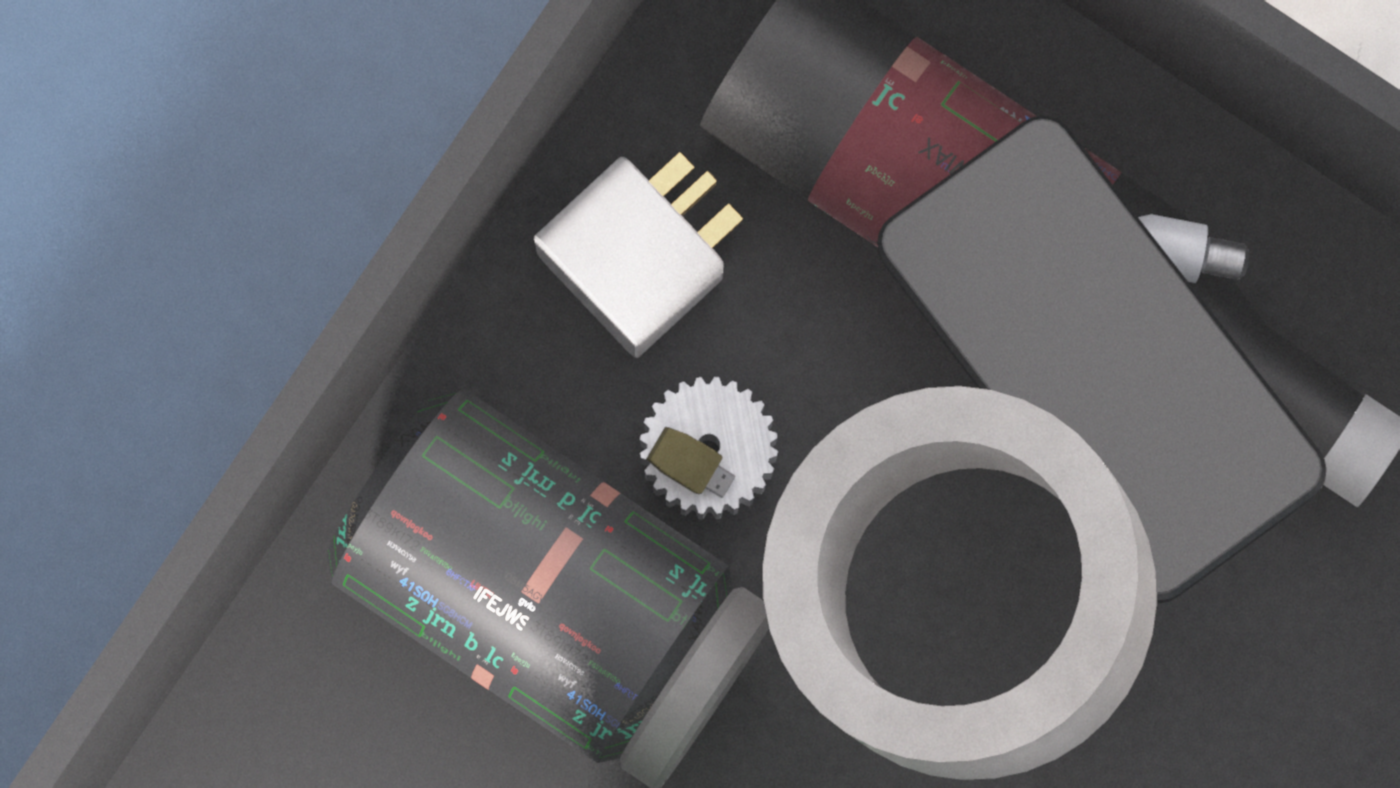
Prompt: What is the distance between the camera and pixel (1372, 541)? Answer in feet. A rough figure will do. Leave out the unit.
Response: 5

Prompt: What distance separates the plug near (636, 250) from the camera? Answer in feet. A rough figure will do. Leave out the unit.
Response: 5

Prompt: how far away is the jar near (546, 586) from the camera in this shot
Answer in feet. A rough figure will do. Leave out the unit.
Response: 5

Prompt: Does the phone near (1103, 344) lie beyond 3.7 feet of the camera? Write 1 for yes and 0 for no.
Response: 1

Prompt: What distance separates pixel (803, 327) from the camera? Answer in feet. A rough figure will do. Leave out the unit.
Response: 5

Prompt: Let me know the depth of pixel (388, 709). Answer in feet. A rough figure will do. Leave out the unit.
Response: 5

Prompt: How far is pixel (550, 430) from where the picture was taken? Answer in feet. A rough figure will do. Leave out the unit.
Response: 5

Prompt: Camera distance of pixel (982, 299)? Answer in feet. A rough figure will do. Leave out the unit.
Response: 5

